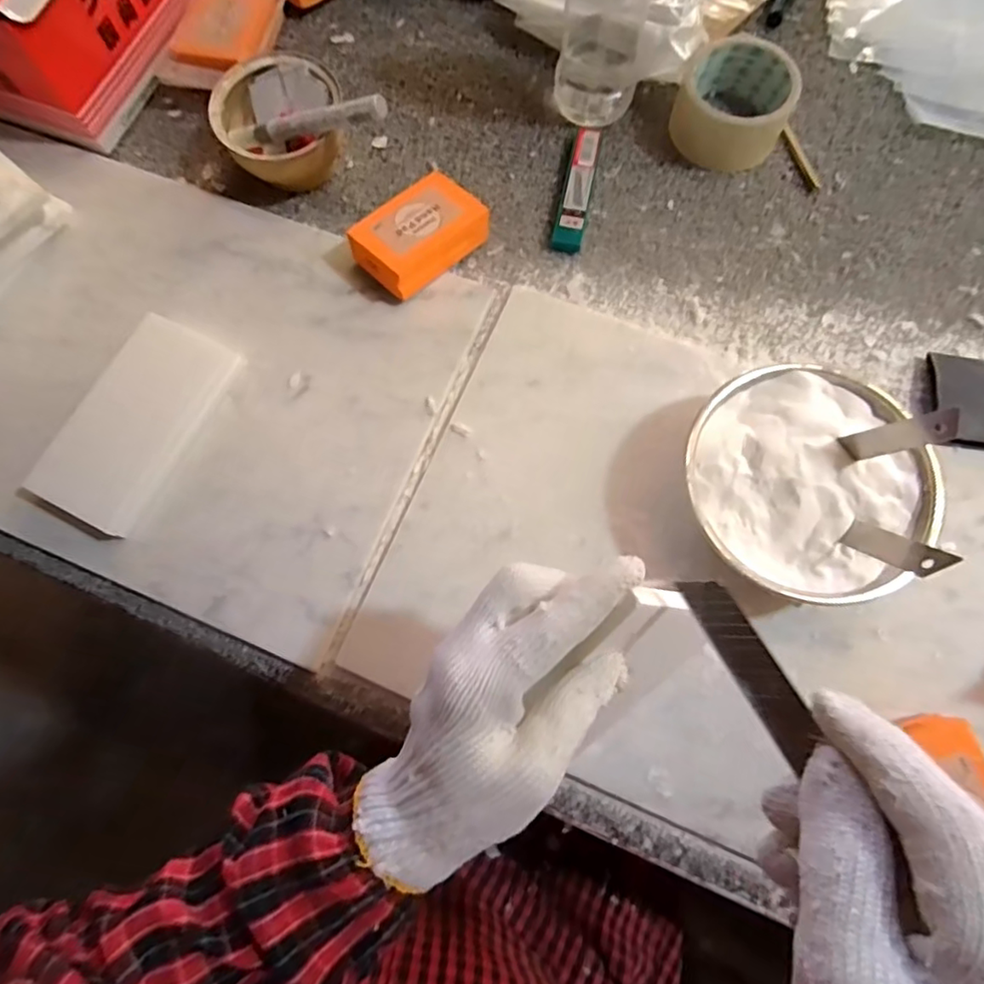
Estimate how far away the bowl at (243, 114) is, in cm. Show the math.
Endpoints: (281, 52), (281, 189)
True size ≈ 11.0 cm
Size in the image = 189 - 52 = 137 px
Focal length ≈ 590 px
Depth = focal length · true size / size in the image = 590 · 11.0 / 137 = 47.4 cm
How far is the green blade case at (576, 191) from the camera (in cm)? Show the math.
Endpoints: (591, 128), (563, 252)
True size ≈ 10.3 cm
Size in the image = √((591 - 563)² + (252 - 128)²) = 127 px
Depth = focal length · true size / size in the image = 590 · 10.3 / 127 = 47.9 cm
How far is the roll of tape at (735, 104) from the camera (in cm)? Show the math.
Endpoints: (764, 39), (703, 169)
True size ≈ 11.4 cm
Size in the image = √((764 - 703)² + (169 - 39)²) = 144 px
Depth = focal length · true size / size in the image = 590 · 11.4 / 144 = 46.7 cm
